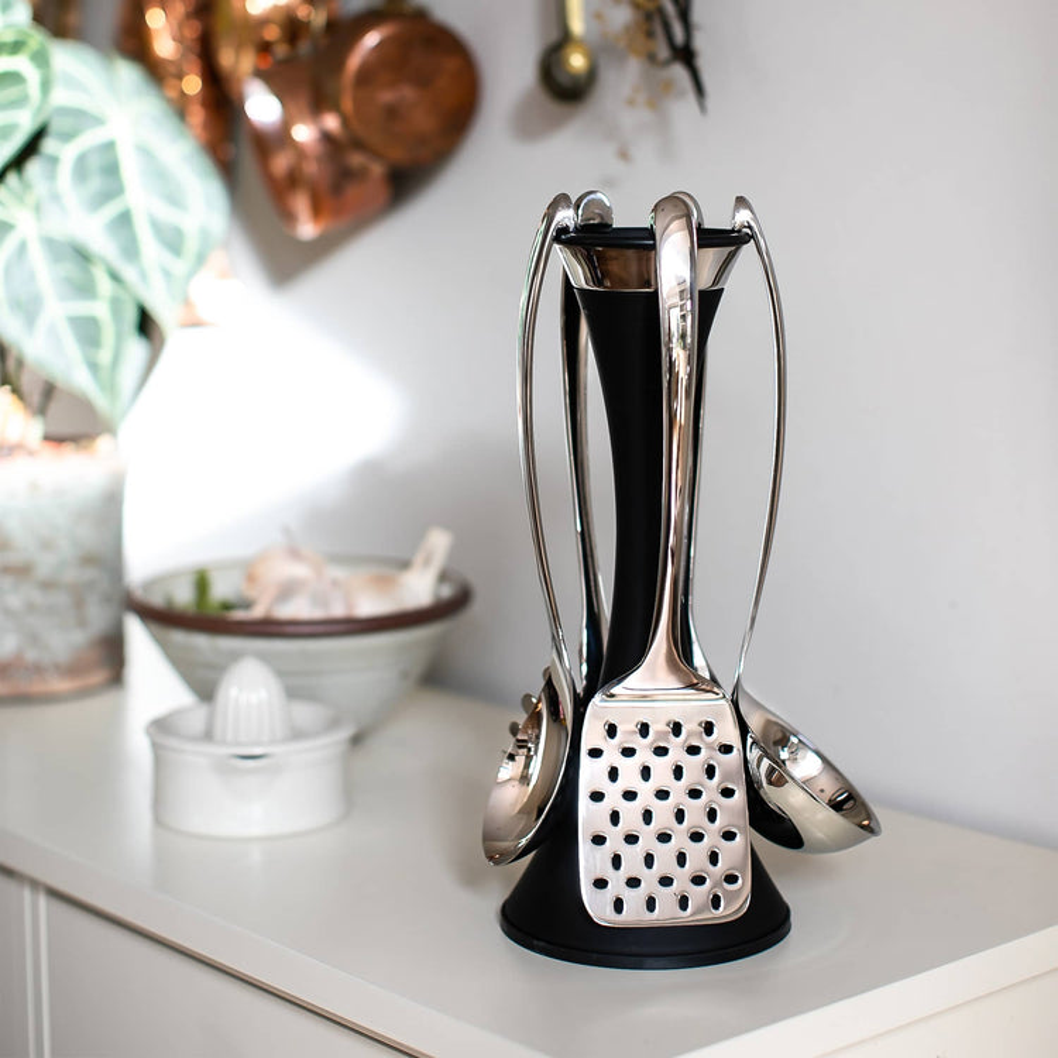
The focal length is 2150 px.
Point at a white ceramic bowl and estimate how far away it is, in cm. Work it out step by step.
Pixel: (301, 645)
Opposite edges: (129, 605), (436, 651)
Apparent span = √((436 - 129)² + (651 - 605)²) = 310 px
Real span ≈ 18.6 cm
Distance = focal length · real span / apparent span = 2150 · 18.6 / 310 = 129.0 cm
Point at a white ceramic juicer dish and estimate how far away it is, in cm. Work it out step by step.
Pixel: (250, 761)
Opposite edges: (154, 768), (346, 752)
Apparent span = √((346 - 154)² + (768 - 752)²) = 193 px
Real span ≈ 10.3 cm
Distance = focal length · real span / apparent span = 2150 · 10.3 / 193 = 114.7 cm
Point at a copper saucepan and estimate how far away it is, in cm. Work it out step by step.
Pixel: (309, 153)
Opposite edges: (263, 71), (349, 220)
Apparent span = √((349 - 263)² + (220 - 71)²) = 172 px
Real span ≈ 11.9 cm
Distance = focal length · real span / apparent span = 2150 · 11.9 / 172 = 148.8 cm
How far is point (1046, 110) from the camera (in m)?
1.087
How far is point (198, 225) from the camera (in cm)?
151.0
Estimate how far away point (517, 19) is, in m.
1.401
